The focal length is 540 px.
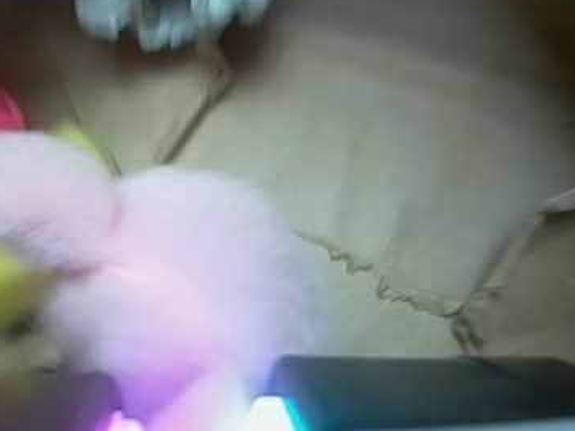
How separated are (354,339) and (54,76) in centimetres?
13.8

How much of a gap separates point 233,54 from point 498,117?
92 mm

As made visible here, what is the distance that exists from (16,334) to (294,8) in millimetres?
146

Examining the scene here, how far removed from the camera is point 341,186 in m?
0.183

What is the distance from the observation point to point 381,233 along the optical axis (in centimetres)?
18.1

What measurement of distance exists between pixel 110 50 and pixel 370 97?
3.69 inches

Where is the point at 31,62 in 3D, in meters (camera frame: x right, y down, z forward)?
(-0.093, -0.057, 0.183)

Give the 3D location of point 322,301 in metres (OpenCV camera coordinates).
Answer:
(0.011, 0.027, 0.174)

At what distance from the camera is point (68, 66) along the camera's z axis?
18.4 cm

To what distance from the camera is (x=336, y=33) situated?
0.636 feet

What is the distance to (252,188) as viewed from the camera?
181 mm

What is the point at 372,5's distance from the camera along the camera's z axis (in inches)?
7.51

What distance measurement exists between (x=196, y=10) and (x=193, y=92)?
0.038m

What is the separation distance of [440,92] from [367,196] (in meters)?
0.044

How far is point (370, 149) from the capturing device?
0.612ft

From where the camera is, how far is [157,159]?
17.8 cm

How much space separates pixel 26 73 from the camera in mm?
182

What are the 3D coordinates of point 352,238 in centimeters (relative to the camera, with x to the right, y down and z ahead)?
(2.1, 0.7, 18.0)
